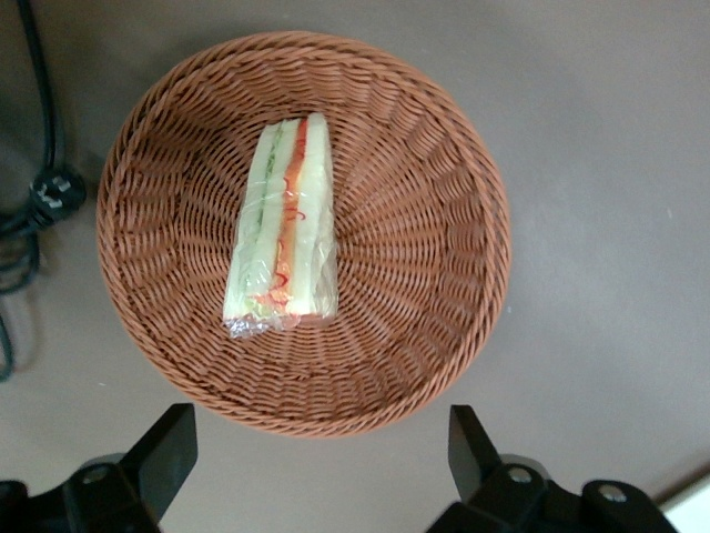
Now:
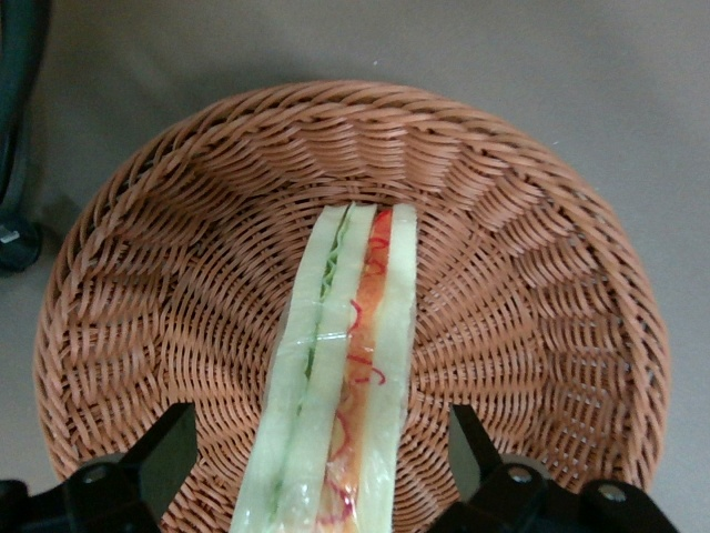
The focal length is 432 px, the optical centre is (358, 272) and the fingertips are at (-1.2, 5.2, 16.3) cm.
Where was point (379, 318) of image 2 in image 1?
[300, 183]
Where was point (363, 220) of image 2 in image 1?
[291, 129]
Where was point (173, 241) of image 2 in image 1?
[171, 169]
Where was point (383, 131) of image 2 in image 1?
[288, 64]
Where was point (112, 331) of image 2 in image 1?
[143, 237]
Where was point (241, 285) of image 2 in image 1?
[222, 193]
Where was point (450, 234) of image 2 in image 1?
[358, 131]
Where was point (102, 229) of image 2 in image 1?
[123, 163]
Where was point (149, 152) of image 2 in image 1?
[141, 106]
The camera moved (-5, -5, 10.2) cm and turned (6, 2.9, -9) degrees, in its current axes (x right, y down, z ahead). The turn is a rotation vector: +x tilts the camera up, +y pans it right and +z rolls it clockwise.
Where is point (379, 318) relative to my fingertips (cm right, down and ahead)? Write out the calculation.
In image 1: (300, 183)
Lens distortion: small
Corrected for the turn = (300, 183) rotated by (-6, -2.9, 9) degrees = (290, 219)
Parallax in y = 219 - 318 = -99 px
Pixels from centre = 219 - 272 = -53 px
Depth = (focal length · move down - pixels from centre · move ahead) / parallax = (432 · (-5) - (-53) · 10.2) / (-99) = (-2160 - (-540.6)) / (-99) = -1619.4 / (-99) = 16.4 cm
Right of the camera = (x - centre x) · depth / focal length = (379 - 358) · 16.4 / 432 = 0.8 cm
Down from the camera = (y - centre y) · depth / focal length = (318 - 272) · 16.4 / 432 = 1.7 cm
Offset = (right, down, depth) - fingertips = (0.8, 1.7, 16.4) - (-1.2, 5.2, 16.3) = (2.0, -3.5, 0.1) cm
Between the fingers? no
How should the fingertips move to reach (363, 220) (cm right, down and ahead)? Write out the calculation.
In image 1: (291, 129)
Lens distortion: small
Corrected for the turn = (291, 129) rotated by (-6, -2.9, 9) degrees = (290, 167)
Parallax in x = 290 - 363 = -73 px
Pixels from centre = 290 - 358 = -68 px
Depth = (focal length · move right - pixels from centre · move ahead) / parallax = (432 · (-5) - (-68) · 10.2) / (-73) = (-2160 - (-693.6)) / (-73) = -1466.4 / (-73) = 20.1 cm
Right of the camera = (x - centre x) · depth / focal length = (363 - 358) · 20.1 / 432 = 0.2 cm
Down from the camera = (y - centre y) · depth / focal length = (220 - 272) · 20.1 / 432 = -2.4 cm
Offset = (right, down, depth) - fingertips = (0.2, -2.4, 20.1) - (-1.2, 5.2, 16.3) = (1.4, -7.6, 3.8) cm
Between the fingers? no
